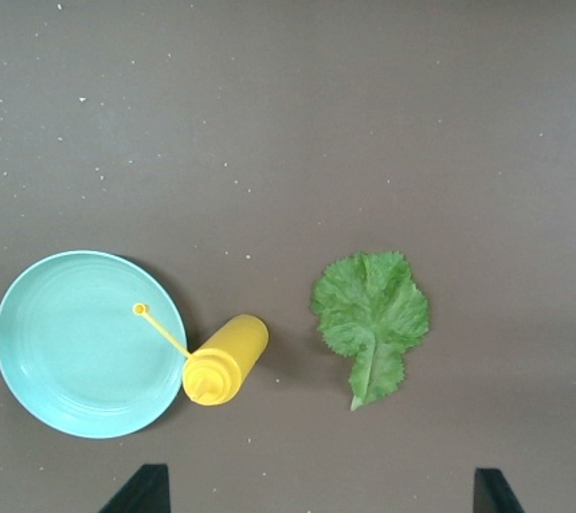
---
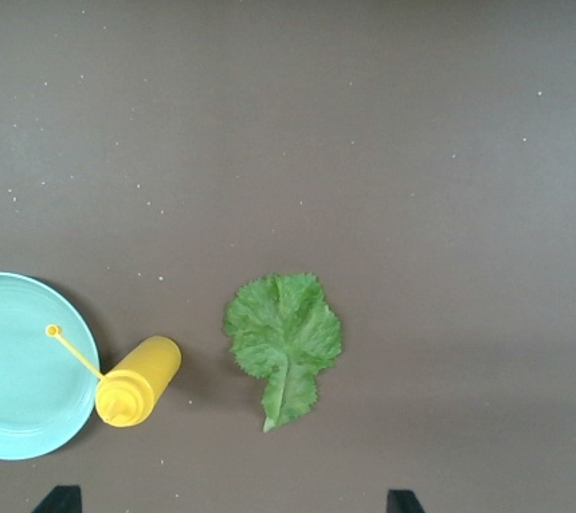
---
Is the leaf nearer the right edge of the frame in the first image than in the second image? Yes
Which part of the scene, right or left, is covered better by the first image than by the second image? Left
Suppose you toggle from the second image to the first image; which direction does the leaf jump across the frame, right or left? Right
